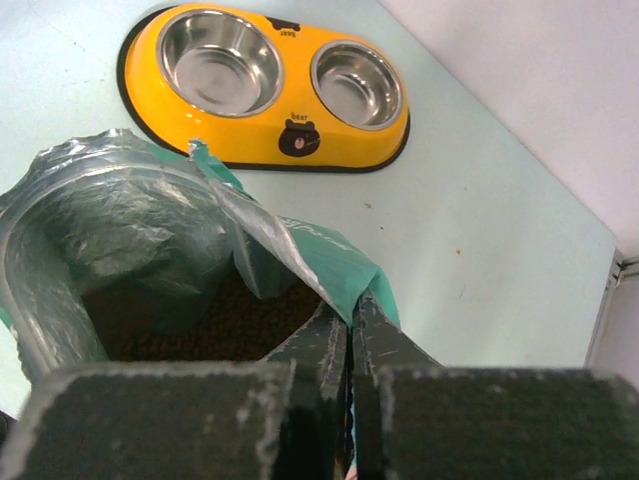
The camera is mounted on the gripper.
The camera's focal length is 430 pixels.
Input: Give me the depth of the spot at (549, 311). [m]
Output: 0.639 meters
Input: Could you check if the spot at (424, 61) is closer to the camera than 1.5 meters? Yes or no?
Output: yes
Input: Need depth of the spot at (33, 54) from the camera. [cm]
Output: 46.5 centimeters
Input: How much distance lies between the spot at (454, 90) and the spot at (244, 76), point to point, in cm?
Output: 35.6 centimeters
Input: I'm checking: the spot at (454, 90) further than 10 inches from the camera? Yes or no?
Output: yes
